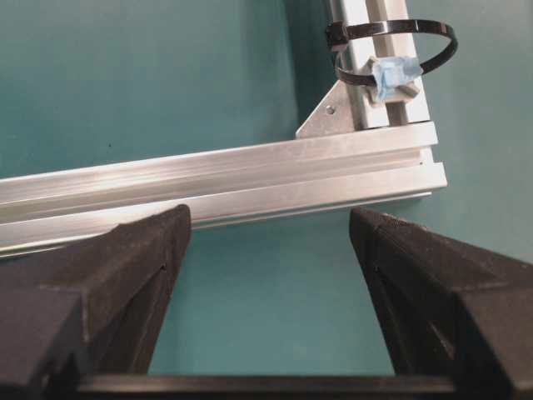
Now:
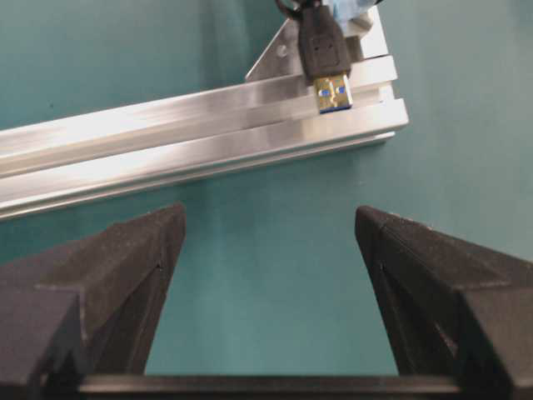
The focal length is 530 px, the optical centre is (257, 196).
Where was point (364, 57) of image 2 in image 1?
[408, 122]
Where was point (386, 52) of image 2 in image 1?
[428, 118]
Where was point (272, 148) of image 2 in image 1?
[316, 201]
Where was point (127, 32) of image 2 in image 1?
[185, 81]
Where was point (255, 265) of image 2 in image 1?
[290, 309]
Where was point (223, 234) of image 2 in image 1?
[262, 277]
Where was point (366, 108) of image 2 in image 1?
[405, 169]
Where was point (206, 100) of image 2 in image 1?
[253, 153]
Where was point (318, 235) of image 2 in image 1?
[352, 284]
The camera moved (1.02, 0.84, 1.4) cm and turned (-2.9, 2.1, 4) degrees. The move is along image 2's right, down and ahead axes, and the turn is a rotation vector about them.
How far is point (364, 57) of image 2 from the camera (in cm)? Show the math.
Same point in image 1: (408, 122)
Lens distortion: small
Without the rotation = (408, 122) rotated by (2.9, -2.1, -4) degrees = (382, 86)
Shift in y = 86 - 57 = 29 px
Pixels from centre = 86 - 196 = -110 px
Depth = (focal length * move down - pixels from centre * move ahead) / shift = (530 * 0.84 - (-110) * 1.4) / 29 = (445.2 - (-154)) / 29 = 599.2 / 29 = 20.7 cm
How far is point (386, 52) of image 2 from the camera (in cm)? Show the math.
Same point in image 1: (428, 118)
Lens distortion: small
Without the rotation = (428, 118) rotated by (2.9, -2.1, -4) degrees = (402, 80)
Shift in y = 80 - 52 = 28 px
Pixels from centre = 80 - 196 = -116 px
Depth = (focal length * move down - pixels from centre * move ahead) / shift = (530 * 0.84 - (-116) * 1.4) / 28 = (445.2 - (-162.4)) / 28 = 607.6 / 28 = 21.7 cm
